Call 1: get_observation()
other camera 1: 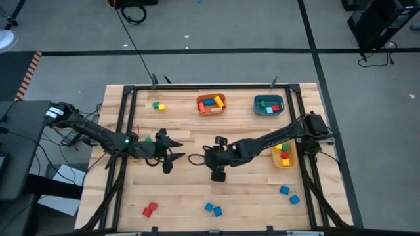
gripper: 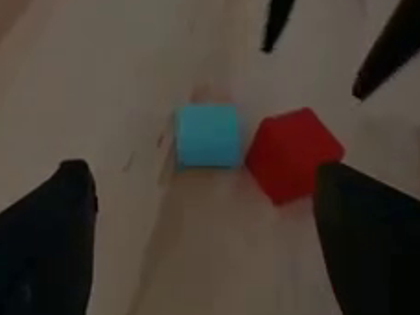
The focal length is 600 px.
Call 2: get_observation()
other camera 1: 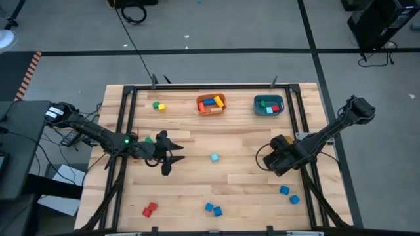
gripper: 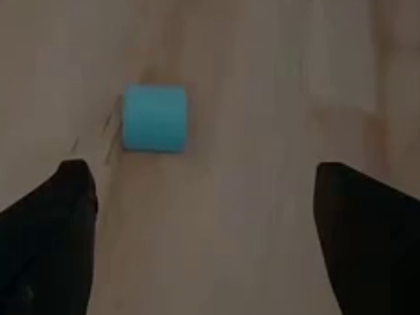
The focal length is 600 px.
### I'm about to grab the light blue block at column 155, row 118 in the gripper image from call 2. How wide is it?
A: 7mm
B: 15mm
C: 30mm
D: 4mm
C: 30mm

